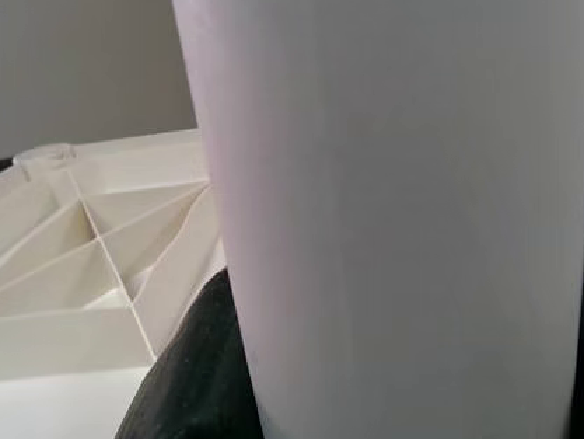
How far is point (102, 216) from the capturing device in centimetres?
36.4

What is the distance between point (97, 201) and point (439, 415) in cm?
35.0

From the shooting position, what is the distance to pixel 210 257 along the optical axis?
32.2cm

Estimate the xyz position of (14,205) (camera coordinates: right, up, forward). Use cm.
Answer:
(-17.2, 0.9, 37.0)

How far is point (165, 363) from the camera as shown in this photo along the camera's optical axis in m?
0.067

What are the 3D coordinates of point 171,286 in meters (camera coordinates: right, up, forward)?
(-0.057, -0.032, 0.278)

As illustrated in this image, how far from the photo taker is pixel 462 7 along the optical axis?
4.9 cm

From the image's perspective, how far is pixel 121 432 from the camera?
6.2cm

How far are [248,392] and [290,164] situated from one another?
25 millimetres

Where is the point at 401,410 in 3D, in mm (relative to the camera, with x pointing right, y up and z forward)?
(11, -18, 54)

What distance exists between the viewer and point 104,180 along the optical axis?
43.8cm

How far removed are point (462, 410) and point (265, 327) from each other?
21 millimetres

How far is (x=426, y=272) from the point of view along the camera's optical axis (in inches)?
2.02

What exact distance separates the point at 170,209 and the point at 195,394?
31.6 centimetres

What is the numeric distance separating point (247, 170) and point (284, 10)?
0.051 feet

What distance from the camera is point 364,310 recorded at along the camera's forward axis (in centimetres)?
5.3

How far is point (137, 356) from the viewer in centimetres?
25.0

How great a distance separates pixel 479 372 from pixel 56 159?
0.439 m
